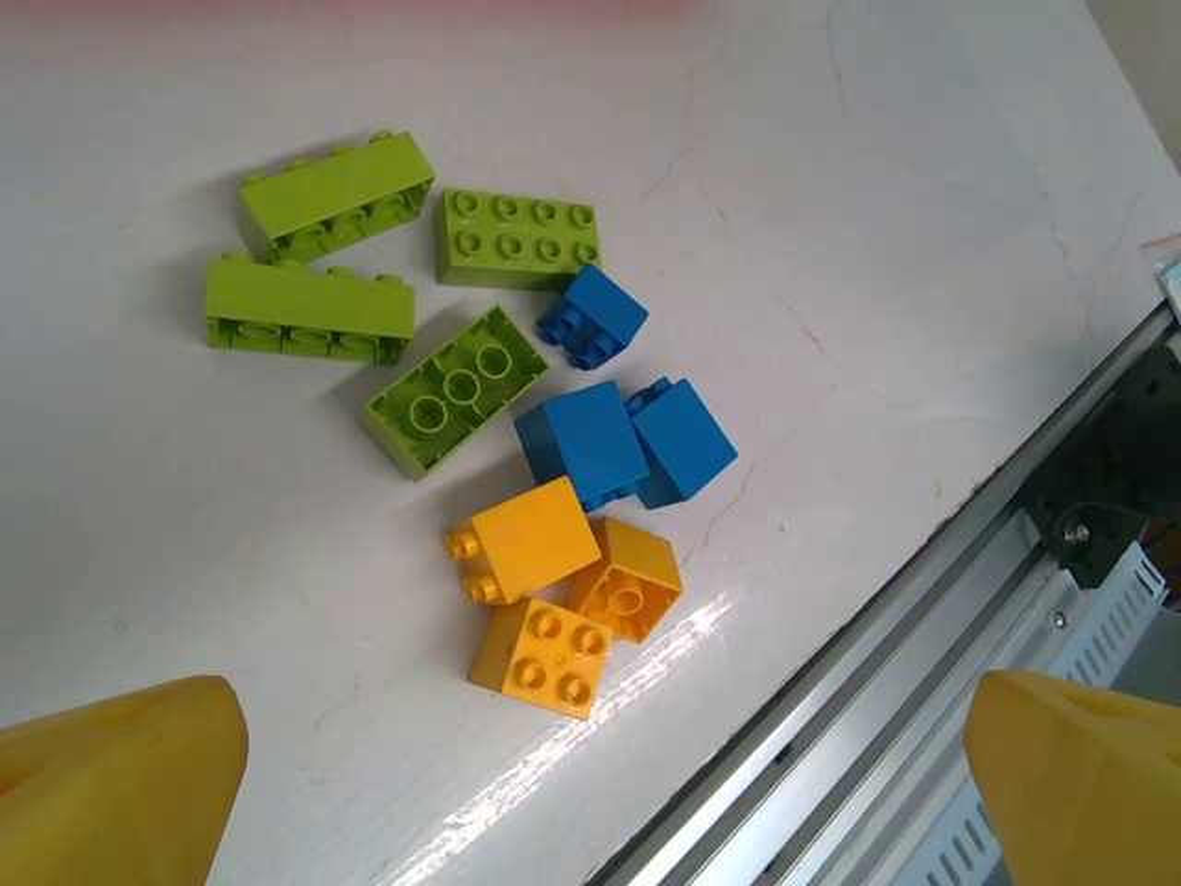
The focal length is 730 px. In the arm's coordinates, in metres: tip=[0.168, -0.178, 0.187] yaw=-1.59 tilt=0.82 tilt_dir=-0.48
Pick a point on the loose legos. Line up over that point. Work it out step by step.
Loose legos: pixel (536, 536)
Where the gripper would land: (383, 668)
Error right in the image ≈ 0.043 m
Error up in the image ≈ 0.043 m
Image right, in the arm's axes = (cos(yaw), sin(yaw)) = (cos(-1.59), sin(-1.59)) = (-0.019, -1.000)
Image up, in the arm's axes = (-sin(yaw), cos(yaw)) = (1.000, -0.019)
Move = error right * image right + error up * image up = 0.043 * (-0.019, -1.000) + 0.043 * (1.000, -0.019) = (0.042, -0.044) m
Target = tip + move = (0.168, -0.178) + (0.042, -0.044) = (0.210, -0.222) m
Length of the move = sqrt(0.042^2 + (-0.044)^2) = 0.061 m
Already lined up (within 0.02 m)? 0.061 >= 0.02, so no
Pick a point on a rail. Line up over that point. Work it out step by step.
Rail: pixel (886, 646)
Where the gripper would land: (383, 668)
Error right in the image ≈ 0.235 m
Error up in the image ≈ 0.004 m
Image right, in the arm's axes = (cos(yaw), sin(yaw)) = (cos(-1.59), sin(-1.59)) = (-0.019, -1.000)
Image up, in the arm's axes = (-sin(yaw), cos(yaw)) = (1.000, -0.019)
Move = error right * image right + error up * image up = 0.235 * (-0.019, -1.000) + 0.004 * (1.000, -0.019) = (0.000, -0.235) m
Target = tip + move = (0.168, -0.178) + (0.000, -0.235) = (0.168, -0.413) m
Length of the move = sqrt(0.000^2 + (-0.235)^2) = 0.235 m
Already lined up (within 0.02 m)? 0.235 >= 0.02, so no
